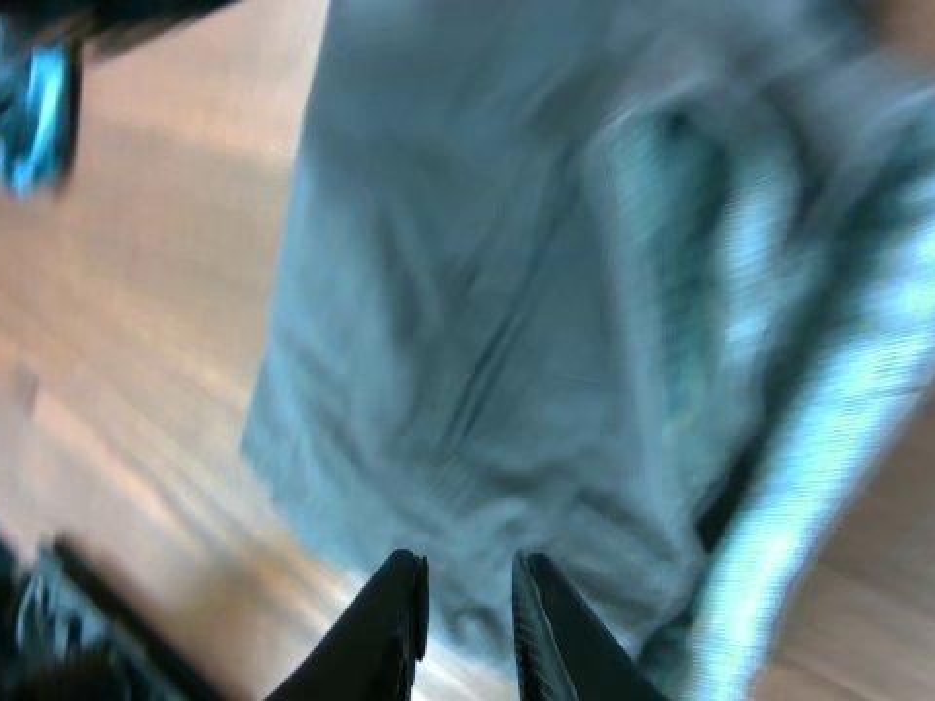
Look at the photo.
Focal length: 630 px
**Question:** What tool-frame translation puts the tip on the grey cloth at pixel x=655, y=213? [cm]
**Answer:** 7.2 to the right / 1.6 up / 17.7 forward

